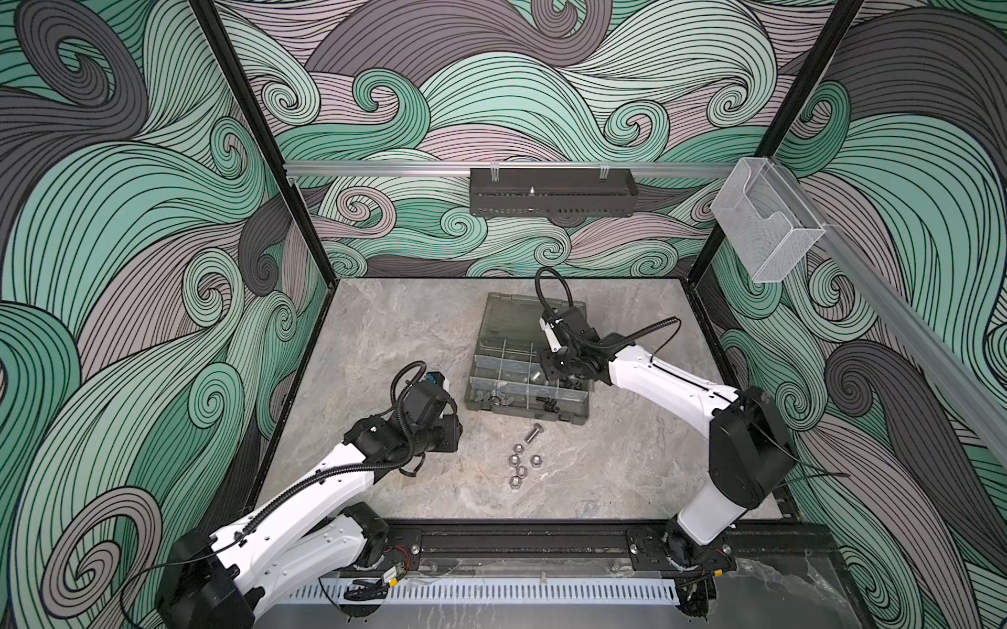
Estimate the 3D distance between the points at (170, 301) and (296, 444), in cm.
41.8
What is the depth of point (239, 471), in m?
0.841
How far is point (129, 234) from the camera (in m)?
0.585
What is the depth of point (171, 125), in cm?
66.3
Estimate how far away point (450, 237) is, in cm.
116.0
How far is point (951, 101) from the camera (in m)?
0.569
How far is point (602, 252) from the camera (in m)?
1.212
